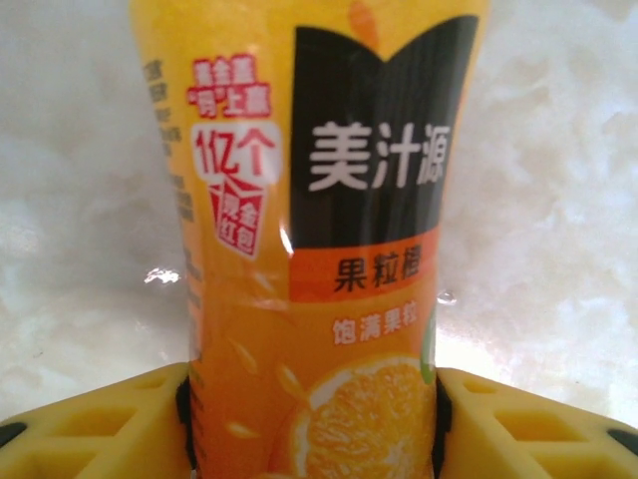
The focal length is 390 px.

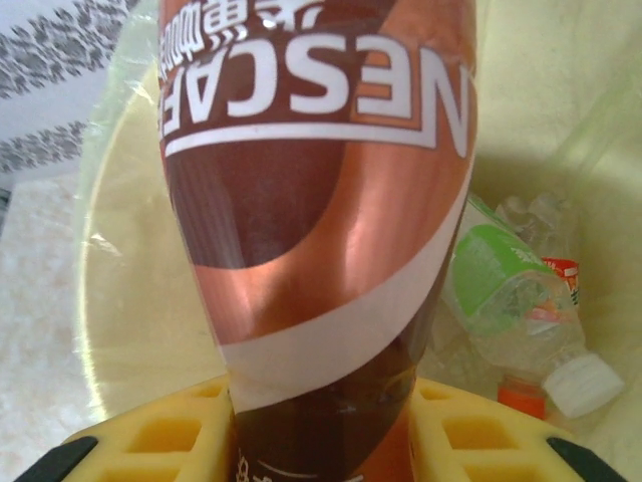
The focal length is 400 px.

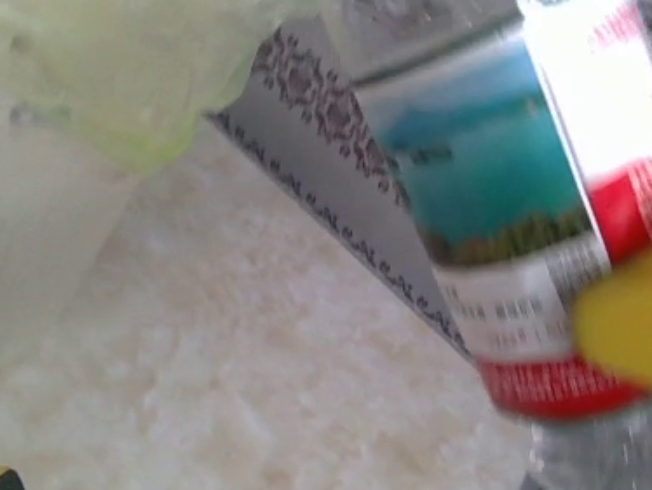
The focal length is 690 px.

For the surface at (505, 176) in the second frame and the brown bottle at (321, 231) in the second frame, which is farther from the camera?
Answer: The surface at (505, 176) in the second frame, by depth.
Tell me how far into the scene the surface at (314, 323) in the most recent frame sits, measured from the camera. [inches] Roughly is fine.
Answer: I'd estimate 24 inches.
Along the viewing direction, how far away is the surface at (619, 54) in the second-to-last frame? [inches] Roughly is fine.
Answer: Estimated at 7 inches.
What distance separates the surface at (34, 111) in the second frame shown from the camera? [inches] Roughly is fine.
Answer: I'd estimate 20 inches.
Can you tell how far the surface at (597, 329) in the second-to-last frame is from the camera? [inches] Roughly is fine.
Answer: Depth: 10 inches.
